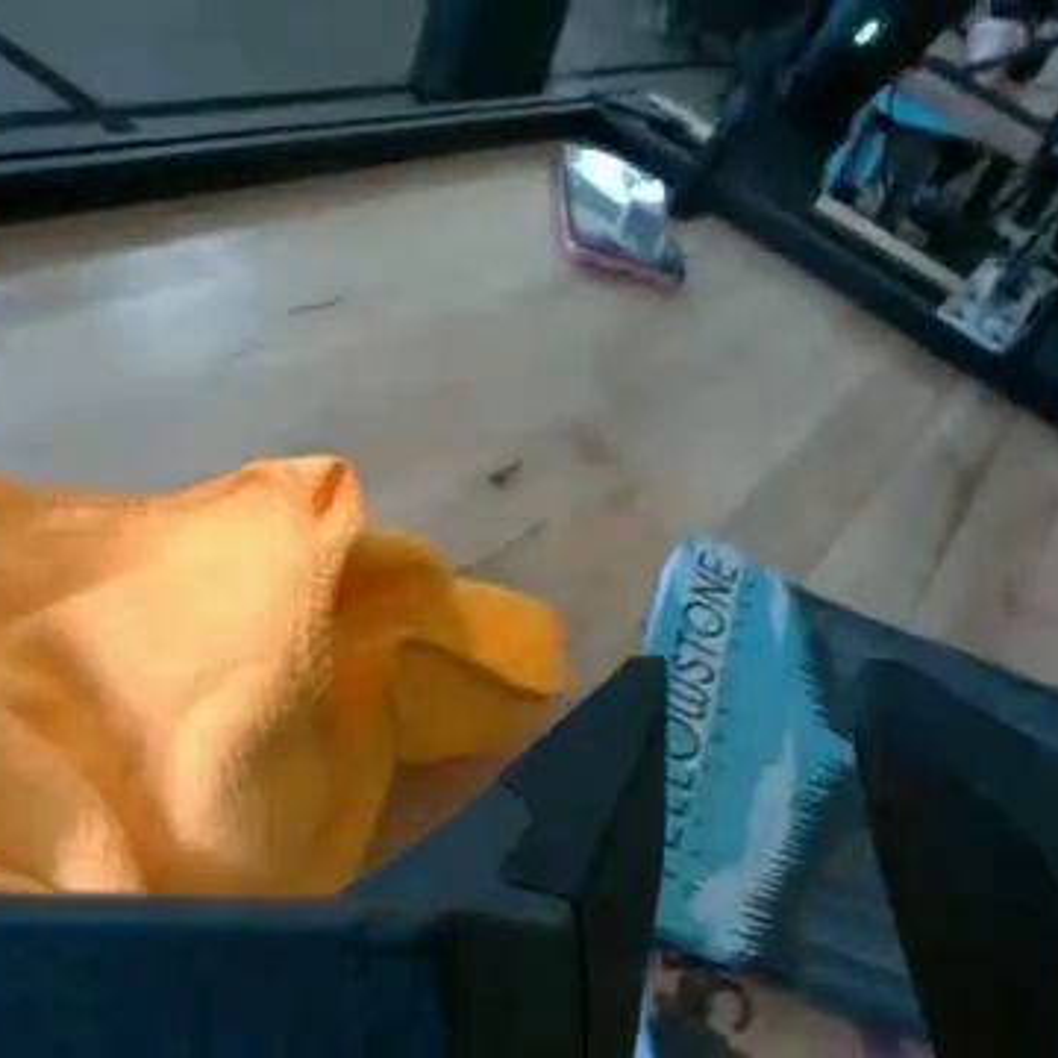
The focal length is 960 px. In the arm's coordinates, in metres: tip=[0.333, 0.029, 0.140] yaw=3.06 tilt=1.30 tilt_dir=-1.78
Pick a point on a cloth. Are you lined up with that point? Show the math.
Cloth: pixel (80, 692)
Spot straight below the gripper: below the image
Gap right in the image ≈ -0.096 m
Gap up in the image ≈ 0.057 m
Image right, in the arm's axes = (cos(yaw), sin(yaw)) = (cos(3.06), sin(3.06)) = (-0.997, 0.082)
Image up, in the arm's axes = (-sin(yaw), cos(yaw)) = (-0.082, -0.997)
Move = gap right × image right + gap up × image up = -0.096 × (-0.997, 0.082) + 0.057 × (-0.082, -0.997) = (0.091, -0.065) m
Goal = tip + move = (0.333, 0.029) + (0.091, -0.065) = (0.424, -0.036) m
Distance to move = √(0.091² + (-0.065)²) = 0.112 m
Lined up (within 0.02 m)? 0.112 ≥ 0.02, so no
